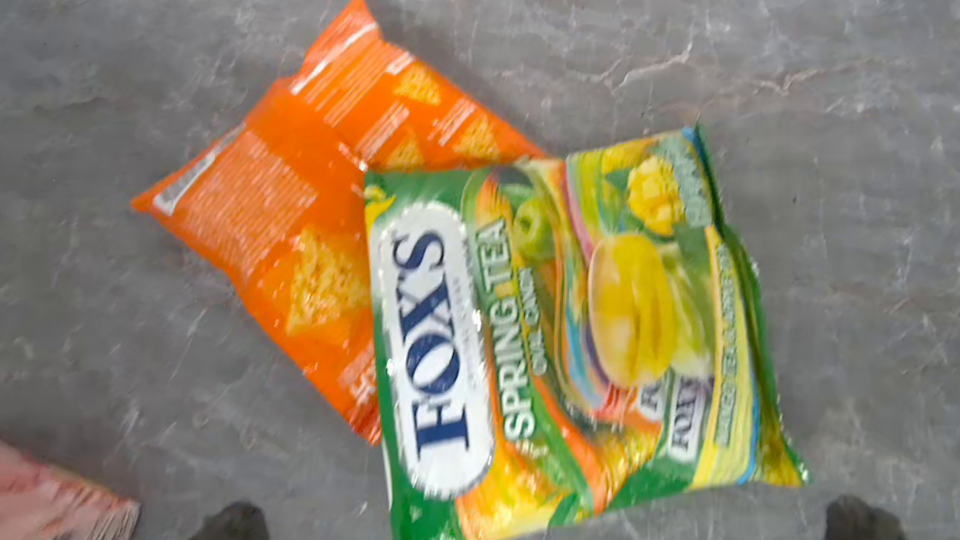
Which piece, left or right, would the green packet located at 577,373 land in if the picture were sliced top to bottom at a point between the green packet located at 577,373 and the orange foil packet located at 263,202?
Right.
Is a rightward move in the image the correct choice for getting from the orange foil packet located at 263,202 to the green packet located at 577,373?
Yes.
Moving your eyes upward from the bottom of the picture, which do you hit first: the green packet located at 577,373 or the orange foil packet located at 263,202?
The green packet.
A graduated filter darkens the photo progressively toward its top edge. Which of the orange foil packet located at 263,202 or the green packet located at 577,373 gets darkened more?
The orange foil packet.
